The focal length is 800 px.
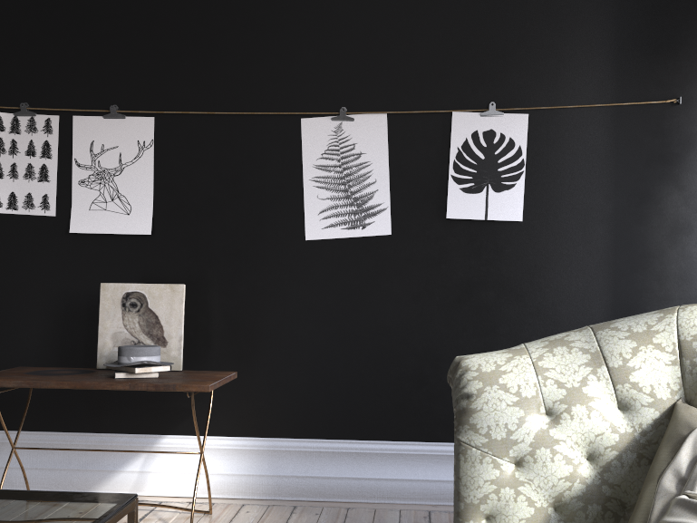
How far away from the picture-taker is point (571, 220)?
4247 mm

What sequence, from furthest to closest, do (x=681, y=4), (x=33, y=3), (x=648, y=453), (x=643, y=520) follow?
1. (x=33, y=3)
2. (x=681, y=4)
3. (x=648, y=453)
4. (x=643, y=520)

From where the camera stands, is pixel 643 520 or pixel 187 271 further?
pixel 187 271

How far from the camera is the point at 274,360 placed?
4355 millimetres

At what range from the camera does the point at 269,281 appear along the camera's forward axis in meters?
4.37

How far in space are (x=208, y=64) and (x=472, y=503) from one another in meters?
2.95

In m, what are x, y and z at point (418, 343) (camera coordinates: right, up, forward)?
(0.37, -0.44, 4.29)

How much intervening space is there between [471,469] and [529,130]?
2.37m

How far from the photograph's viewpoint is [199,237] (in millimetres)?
4404

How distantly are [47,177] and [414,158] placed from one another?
2020mm

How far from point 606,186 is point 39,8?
3.23 metres

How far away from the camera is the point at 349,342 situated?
4326mm

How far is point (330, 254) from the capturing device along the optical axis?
435 centimetres

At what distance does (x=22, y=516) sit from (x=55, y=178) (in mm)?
2785

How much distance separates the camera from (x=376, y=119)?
4.34 meters

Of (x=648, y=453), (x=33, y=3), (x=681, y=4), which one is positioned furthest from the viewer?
(x=33, y=3)

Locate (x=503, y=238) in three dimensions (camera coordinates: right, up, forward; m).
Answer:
(0.83, 0.12, 4.27)

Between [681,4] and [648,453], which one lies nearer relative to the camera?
[648,453]

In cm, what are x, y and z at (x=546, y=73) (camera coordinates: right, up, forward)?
(105, 99, 428)

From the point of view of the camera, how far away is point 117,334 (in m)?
4.11

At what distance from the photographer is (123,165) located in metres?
4.45

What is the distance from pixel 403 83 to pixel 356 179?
22.3 inches
